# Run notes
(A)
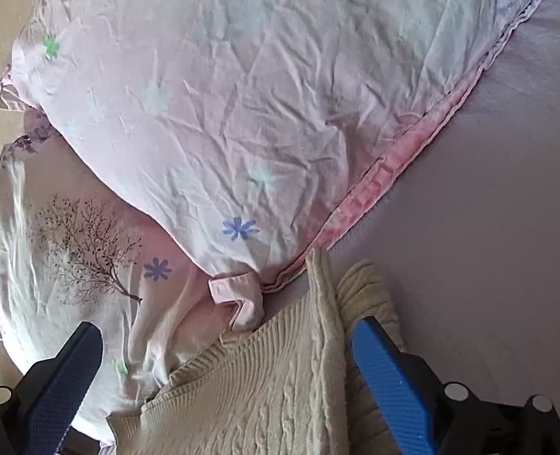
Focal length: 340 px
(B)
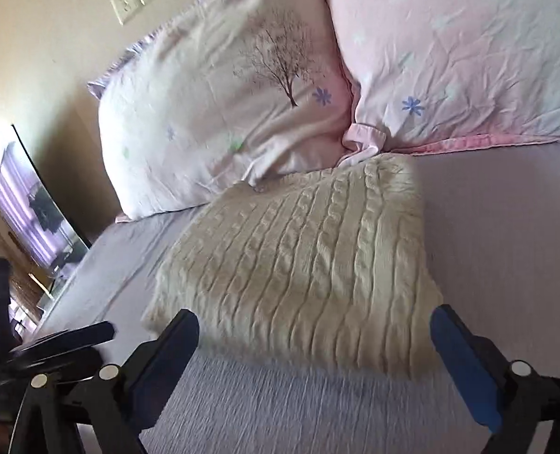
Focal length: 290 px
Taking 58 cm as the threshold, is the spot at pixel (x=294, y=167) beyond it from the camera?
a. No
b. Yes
a
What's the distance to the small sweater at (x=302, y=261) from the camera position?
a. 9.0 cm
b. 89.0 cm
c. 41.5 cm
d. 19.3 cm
d
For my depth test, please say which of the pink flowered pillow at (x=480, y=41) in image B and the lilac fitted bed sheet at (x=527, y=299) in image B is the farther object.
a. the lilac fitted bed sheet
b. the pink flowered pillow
b
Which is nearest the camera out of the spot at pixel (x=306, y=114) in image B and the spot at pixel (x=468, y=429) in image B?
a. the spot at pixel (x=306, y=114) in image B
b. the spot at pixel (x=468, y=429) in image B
b
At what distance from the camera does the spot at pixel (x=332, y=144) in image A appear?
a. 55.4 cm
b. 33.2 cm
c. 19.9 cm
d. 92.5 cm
c
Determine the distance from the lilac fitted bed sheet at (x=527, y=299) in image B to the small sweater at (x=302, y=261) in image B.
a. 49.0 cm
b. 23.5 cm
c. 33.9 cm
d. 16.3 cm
d
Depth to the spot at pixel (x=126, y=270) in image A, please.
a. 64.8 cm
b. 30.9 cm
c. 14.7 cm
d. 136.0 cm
b
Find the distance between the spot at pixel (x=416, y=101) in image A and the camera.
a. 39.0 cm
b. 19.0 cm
b
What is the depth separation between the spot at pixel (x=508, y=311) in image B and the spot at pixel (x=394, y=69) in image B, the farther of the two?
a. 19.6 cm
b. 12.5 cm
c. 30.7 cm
b
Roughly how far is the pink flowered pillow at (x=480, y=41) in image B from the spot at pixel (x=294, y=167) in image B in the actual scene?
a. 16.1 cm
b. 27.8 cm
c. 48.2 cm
b
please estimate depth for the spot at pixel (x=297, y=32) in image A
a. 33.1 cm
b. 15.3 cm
b
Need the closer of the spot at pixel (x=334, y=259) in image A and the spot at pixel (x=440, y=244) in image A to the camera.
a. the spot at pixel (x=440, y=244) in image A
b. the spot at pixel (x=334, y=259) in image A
a
